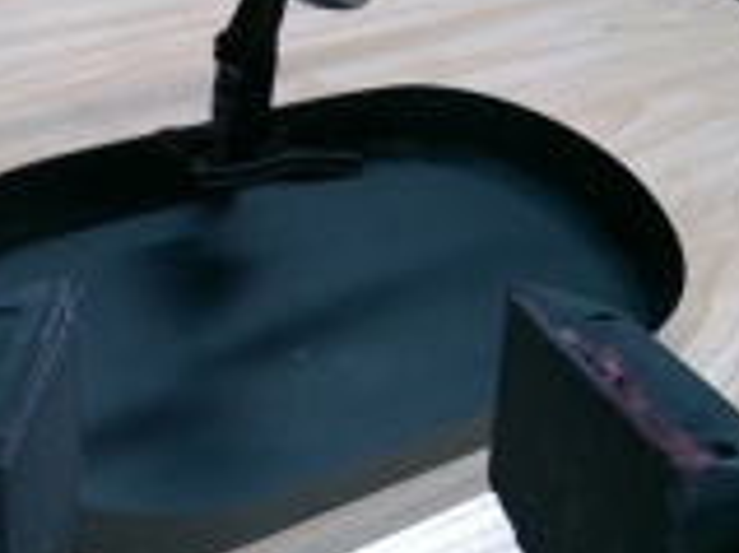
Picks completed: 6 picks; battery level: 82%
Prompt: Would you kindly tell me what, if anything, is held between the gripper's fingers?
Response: The gripper isn't holding anything between its fingers.

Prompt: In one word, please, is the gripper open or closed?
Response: Open

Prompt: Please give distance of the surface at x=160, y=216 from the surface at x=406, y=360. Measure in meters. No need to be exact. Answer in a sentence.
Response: That's roughly 0.11 metres.

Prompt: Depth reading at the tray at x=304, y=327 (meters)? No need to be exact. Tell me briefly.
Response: Depth: 0.36 metres.

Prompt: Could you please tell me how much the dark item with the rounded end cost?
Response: I'm sorry, but the photo can't show what it cost.

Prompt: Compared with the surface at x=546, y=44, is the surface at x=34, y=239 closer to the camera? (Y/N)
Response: Y

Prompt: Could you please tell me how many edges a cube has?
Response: 12 edges

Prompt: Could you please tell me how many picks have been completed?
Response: 6 picks

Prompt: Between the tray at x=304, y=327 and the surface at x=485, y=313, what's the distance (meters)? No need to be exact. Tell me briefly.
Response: Around 0.07 metres, point to point.

